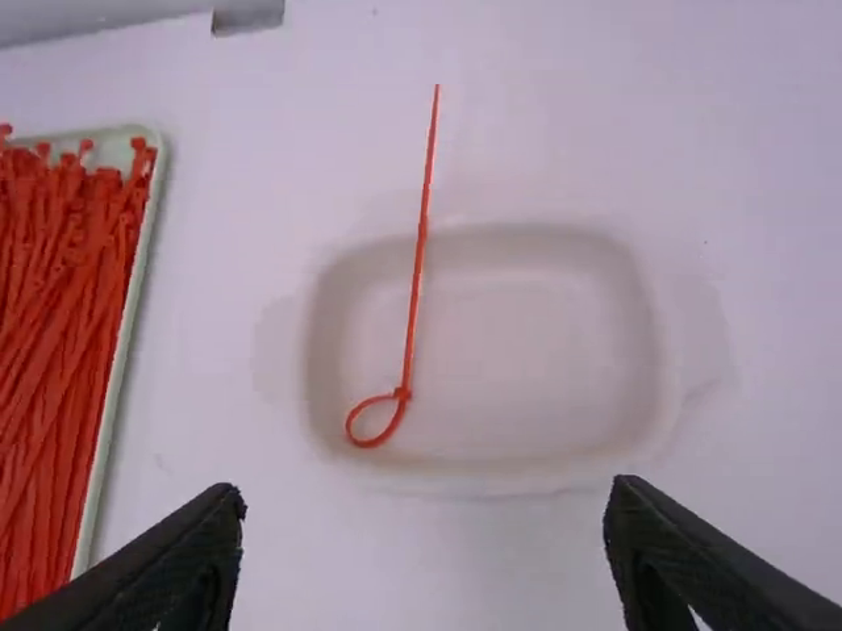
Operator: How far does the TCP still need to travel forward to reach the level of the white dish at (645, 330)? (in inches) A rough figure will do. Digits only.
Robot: 7
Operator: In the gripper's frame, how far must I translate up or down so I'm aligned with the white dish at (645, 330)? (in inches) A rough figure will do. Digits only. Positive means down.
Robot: 2
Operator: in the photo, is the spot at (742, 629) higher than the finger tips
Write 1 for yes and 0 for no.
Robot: 0
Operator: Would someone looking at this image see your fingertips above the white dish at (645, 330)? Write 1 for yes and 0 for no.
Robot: 0
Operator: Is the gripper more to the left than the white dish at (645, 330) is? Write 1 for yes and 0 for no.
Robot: 1
